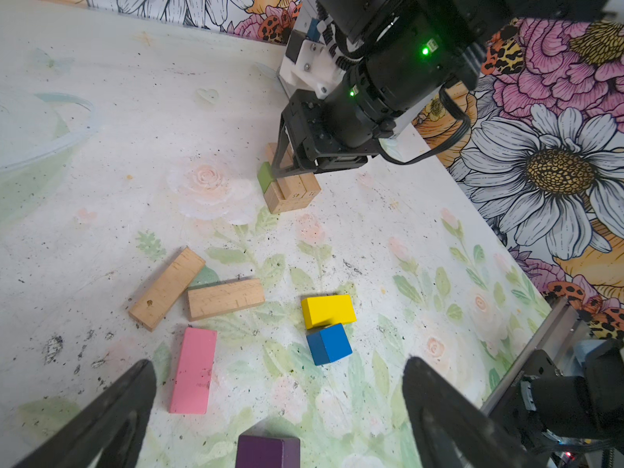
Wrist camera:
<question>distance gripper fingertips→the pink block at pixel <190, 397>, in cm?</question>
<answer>Estimated at 16 cm.</answer>
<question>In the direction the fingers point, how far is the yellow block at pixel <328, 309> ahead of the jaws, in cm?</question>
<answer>Approx. 16 cm.</answer>
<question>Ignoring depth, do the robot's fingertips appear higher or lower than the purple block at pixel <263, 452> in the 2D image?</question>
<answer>The robot's fingertips are higher in the 2D image.</answer>
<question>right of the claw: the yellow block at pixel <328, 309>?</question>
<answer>yes</answer>
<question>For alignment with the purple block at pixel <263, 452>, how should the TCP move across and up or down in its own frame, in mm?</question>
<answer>The in-plane displacement from the gripper axis to the purple block at pixel <263, 452> amounts to 13 mm to the left and 156 mm down.</answer>
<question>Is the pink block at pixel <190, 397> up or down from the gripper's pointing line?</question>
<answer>To aim directly at the pink block at pixel <190, 397>, the end effector must shift, in its own frame, down.</answer>
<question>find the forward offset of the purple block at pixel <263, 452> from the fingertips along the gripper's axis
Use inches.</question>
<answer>2 in ahead.</answer>
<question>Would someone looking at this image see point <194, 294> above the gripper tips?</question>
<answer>Yes.</answer>
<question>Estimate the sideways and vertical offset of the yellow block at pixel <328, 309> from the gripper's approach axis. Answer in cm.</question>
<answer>Move 6 cm to the right and 13 cm down.</answer>
